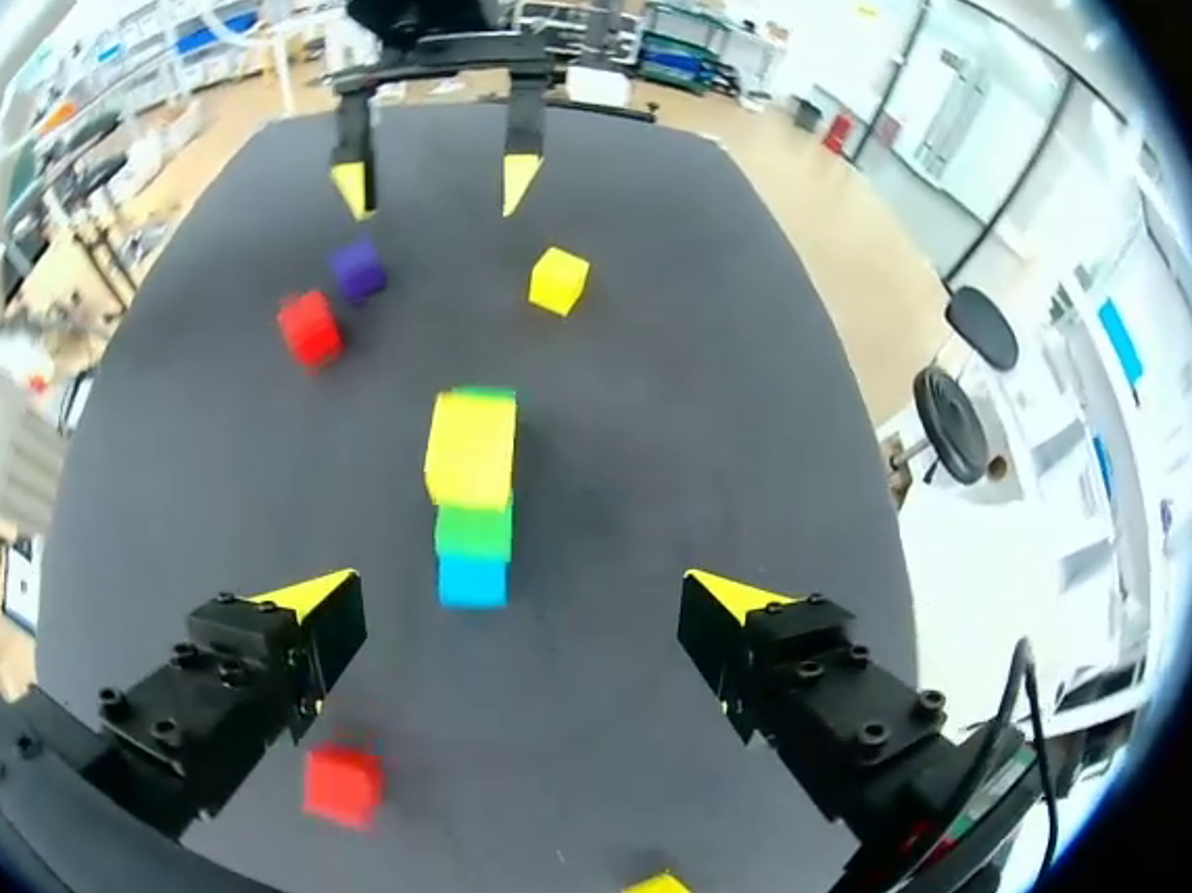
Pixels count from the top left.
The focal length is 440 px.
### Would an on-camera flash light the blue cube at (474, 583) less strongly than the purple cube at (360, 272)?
no

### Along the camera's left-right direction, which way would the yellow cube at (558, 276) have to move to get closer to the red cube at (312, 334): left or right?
left

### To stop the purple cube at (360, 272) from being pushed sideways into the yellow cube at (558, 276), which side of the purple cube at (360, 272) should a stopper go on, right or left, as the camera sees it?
right

